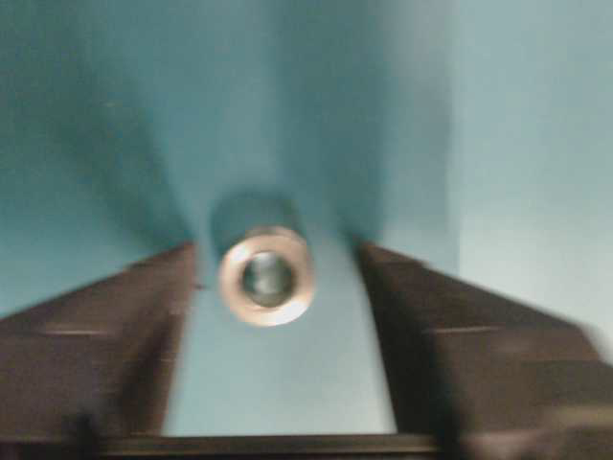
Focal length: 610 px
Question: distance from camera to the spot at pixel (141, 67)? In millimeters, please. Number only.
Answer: 150

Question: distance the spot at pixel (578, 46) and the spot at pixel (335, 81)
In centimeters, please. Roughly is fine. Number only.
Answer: 6

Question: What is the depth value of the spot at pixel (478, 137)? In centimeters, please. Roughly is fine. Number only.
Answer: 15

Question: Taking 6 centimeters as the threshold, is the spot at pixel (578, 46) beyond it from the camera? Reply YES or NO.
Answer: YES.

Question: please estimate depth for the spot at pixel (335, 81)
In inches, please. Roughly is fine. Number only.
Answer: 6

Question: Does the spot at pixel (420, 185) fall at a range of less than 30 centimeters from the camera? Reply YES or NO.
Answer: YES.

